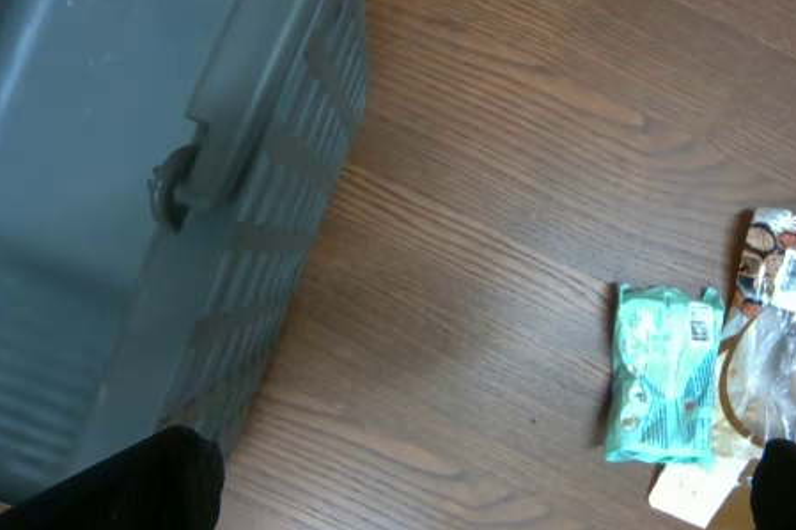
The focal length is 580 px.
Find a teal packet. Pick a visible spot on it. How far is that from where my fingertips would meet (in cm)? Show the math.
Where the fingertips would meet: at (475, 462), depth ≈ 9.5 cm
Teal packet: at (665, 335), depth ≈ 38.9 cm
Forward = object depth - fingertip depth = 38.9 - 9.5 = 29.4 cm
Right of the fingertips ≈ 12.6 cm
Down from the fingertips ≈ 1.8 cm
Distance = sqrt(forward^2 + right^2 + down^2) = sqrt(29.4^2 + 12.6^2 + 1.8^2) = 32.0 cm
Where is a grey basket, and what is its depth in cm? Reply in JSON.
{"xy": [114, 50], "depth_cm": 38.1}
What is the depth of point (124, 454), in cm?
7.8
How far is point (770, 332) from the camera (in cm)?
39.3
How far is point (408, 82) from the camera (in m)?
0.409
